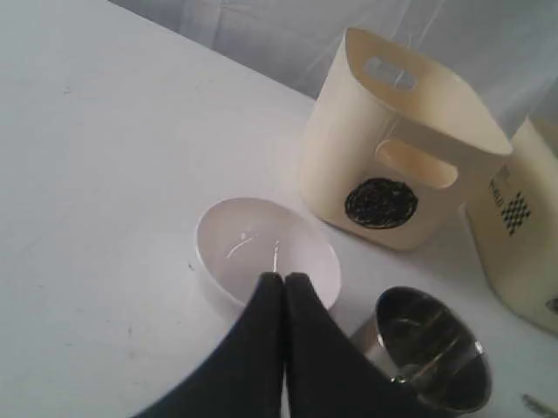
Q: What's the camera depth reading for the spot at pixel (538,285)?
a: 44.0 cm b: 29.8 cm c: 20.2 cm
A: a
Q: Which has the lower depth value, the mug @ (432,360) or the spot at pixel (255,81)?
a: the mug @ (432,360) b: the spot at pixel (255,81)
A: a
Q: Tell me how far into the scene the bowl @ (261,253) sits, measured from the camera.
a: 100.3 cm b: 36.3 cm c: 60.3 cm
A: b
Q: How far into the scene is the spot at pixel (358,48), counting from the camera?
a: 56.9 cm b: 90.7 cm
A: a
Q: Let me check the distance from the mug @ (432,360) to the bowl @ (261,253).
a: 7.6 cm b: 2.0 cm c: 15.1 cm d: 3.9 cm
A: c
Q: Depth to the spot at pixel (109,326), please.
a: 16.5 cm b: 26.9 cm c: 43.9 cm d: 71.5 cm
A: b
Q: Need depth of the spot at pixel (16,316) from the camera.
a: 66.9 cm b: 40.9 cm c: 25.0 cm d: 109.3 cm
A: c
